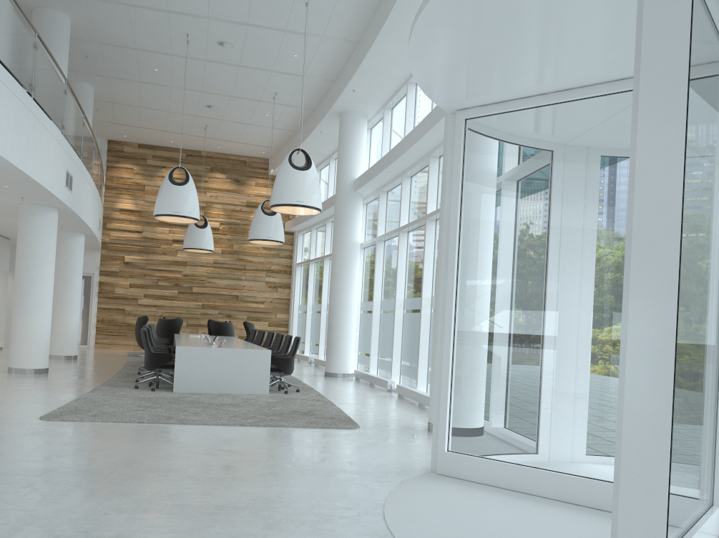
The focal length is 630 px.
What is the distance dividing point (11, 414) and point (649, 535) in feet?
22.7

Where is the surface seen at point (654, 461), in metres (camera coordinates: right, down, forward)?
(1.12, 0.73, 2.36)

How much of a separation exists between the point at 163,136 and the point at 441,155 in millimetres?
11734

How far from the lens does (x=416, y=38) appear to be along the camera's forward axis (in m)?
4.26

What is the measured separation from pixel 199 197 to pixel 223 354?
478 inches

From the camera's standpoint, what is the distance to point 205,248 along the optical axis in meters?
17.9

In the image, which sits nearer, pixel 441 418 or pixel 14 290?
pixel 441 418

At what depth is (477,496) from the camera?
15.2 ft

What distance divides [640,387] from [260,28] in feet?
37.4

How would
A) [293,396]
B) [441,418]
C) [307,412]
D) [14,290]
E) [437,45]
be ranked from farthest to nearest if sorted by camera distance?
1. [14,290]
2. [293,396]
3. [307,412]
4. [441,418]
5. [437,45]

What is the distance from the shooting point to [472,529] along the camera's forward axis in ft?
12.6

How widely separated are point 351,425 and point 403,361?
4680 millimetres

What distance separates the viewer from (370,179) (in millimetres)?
13510

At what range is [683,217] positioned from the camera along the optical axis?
95.5 inches

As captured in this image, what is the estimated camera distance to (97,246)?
1859 centimetres

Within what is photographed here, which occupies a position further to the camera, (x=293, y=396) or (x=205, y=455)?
(x=293, y=396)

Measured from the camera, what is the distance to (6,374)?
11.1 metres

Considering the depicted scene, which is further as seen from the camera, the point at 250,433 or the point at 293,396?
the point at 293,396

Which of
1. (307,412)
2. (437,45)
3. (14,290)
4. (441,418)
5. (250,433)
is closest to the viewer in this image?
(437,45)

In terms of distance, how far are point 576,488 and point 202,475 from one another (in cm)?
283

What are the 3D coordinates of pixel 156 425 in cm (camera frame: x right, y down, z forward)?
(-224, 173, 689)

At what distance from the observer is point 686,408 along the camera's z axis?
7.68 ft

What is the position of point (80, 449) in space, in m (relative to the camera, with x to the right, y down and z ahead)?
(-2.45, 1.59, 5.48)
